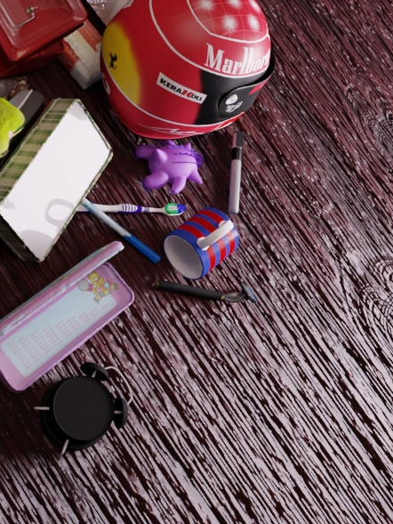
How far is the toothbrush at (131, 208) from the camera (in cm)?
115.1
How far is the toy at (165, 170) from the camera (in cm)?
118.7
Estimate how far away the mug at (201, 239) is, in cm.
112.1
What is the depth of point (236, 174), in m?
1.237
